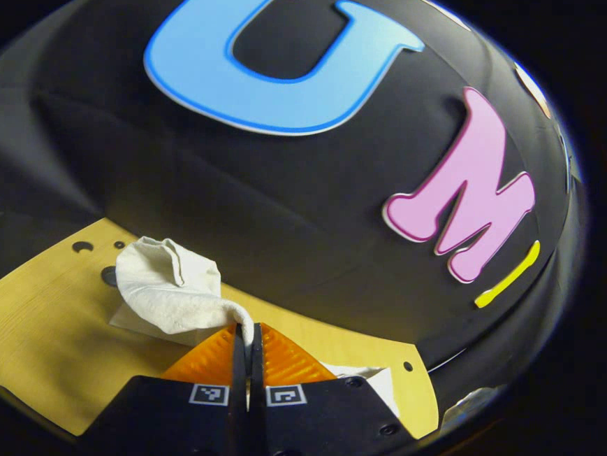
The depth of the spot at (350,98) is 0.20 m.
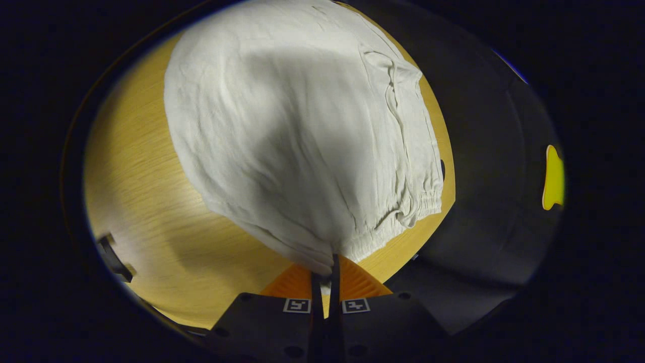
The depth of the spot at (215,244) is 0.09 m.
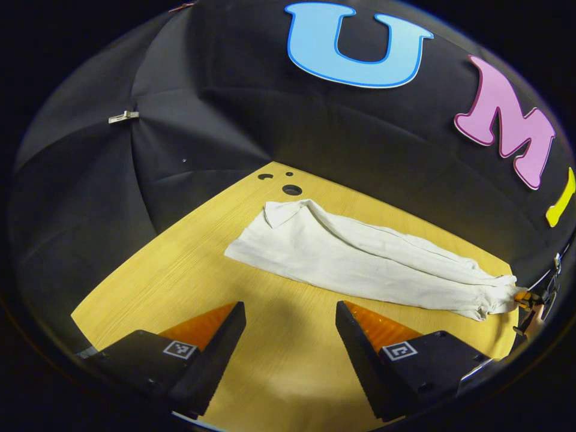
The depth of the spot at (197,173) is 0.60 m.
